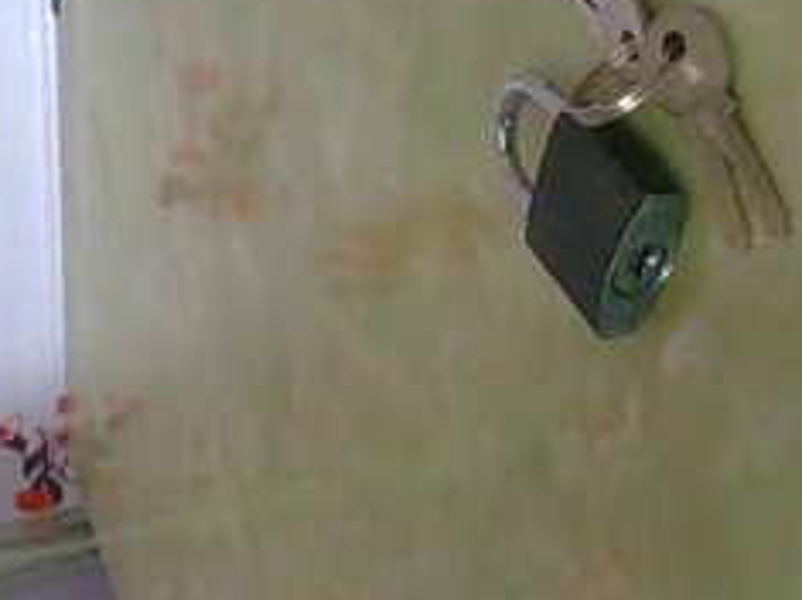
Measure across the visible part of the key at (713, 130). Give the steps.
Real size ~ 3.6 cm
Edge pixels: (671, 11), (748, 226)
Size in pixels = sqrt((748 - 671)**2 + (226 - 11)**2) = 228 px
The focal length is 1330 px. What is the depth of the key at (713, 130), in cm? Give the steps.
Depth = focal length * real size / size in pixels = 1330 * 3.6 / 228 = 21.0 cm
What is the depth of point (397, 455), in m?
0.360
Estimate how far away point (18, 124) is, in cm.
68.3
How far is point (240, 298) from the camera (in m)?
0.461
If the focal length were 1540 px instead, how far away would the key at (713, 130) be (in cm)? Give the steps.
Depth = focal length * real size / size in pixels = 1540 * 3.6 / 228 = 24.3 cm
